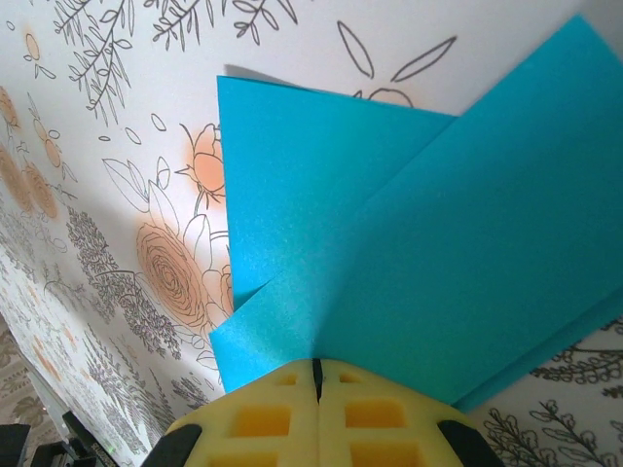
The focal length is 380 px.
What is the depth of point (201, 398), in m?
0.157
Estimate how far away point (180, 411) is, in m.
0.181
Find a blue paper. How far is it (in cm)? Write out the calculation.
Location: (479, 262)
Edge pixels: (390, 179), (525, 370)
Size in pixels = sqrt((525 - 390)^2 + (370 - 179)^2) = 234 px
Physical size ≈ 3.7 cm
Distance from the camera = focal length * physical size / size in pixels = 380 * 3.7 / 234 = 6.0 cm
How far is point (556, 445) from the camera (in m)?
0.062
